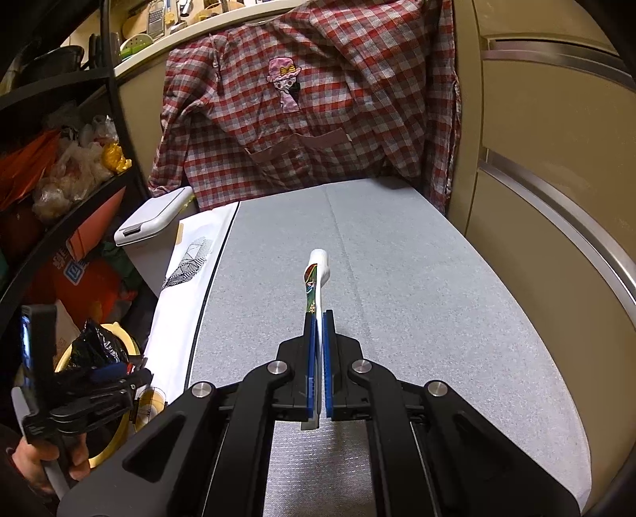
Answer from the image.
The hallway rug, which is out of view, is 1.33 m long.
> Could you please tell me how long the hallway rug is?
It is 1.33 m long.
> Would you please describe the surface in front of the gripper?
It is a smooth, light grey surface with a rounded edge on the right.
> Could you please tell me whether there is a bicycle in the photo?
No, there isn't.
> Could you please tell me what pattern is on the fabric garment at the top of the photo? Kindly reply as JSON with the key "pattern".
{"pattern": "checked"}
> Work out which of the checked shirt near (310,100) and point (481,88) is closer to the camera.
point (481,88)
